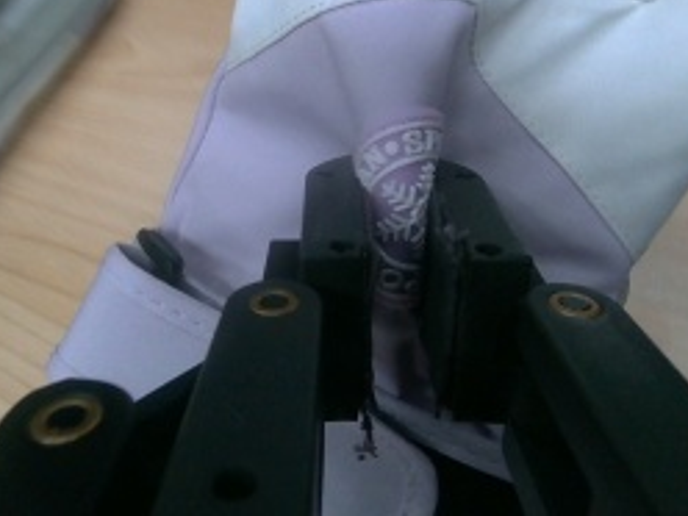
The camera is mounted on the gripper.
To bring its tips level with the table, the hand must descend 99 millimetres.
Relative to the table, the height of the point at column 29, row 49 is 20 millimetres.
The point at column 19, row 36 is 21 millimetres above the table.
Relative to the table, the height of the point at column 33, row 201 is 0 millimetres.
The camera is 201 millimetres above the table.
